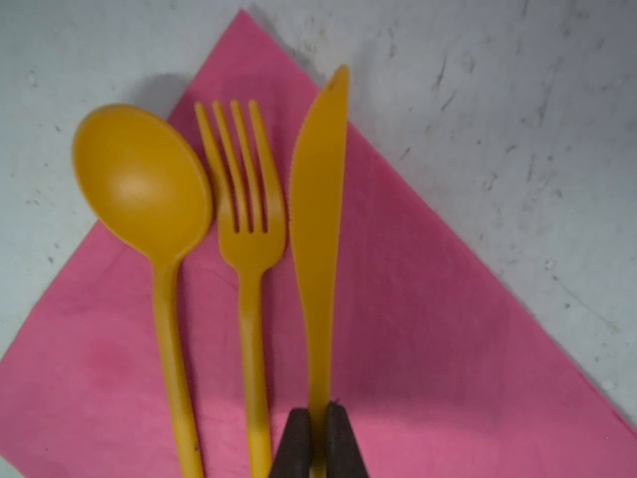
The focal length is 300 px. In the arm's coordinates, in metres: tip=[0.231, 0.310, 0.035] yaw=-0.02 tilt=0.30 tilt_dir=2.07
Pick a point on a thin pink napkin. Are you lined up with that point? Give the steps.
Thin pink napkin: at (493, 439)
Where the gripper would land: (318, 390)
Error right in the picture ≈ 0.061 m
Error up in the picture ≈ -0.015 m
Picture right, in the arm's axes = (cos(yaw), sin(yaw)) = (cos(-0.02), sin(-0.02)) = (1.000, -0.020)
Picture up, in the arm's axes = (-sin(yaw), cos(yaw)) = (0.020, 1.000)
Move = error right · picture right + error up · picture up = 0.061 · (1.000, -0.020) + (-0.015) · (0.020, 1.000) = (0.061, -0.016) m
Goal = tip + move = (0.231, 0.310) + (0.061, -0.016) = (0.292, 0.294) m
Distance to move = √(0.061² + (-0.016)²) = 0.063 m
Lined up (within 0.02 m)? 0.063 ≥ 0.02, so no
